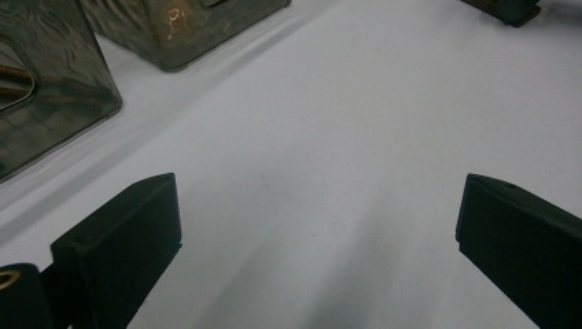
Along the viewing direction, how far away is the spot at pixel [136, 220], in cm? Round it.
Approx. 7 centimeters
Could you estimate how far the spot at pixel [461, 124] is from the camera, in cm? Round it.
Approx. 20 centimeters
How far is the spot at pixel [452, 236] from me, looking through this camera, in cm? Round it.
Approx. 15 centimeters
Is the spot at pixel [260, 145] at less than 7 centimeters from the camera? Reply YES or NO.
NO
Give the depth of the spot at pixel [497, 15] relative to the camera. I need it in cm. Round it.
Approx. 30 centimeters
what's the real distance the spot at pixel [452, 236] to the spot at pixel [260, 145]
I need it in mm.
Approx. 111 millimeters
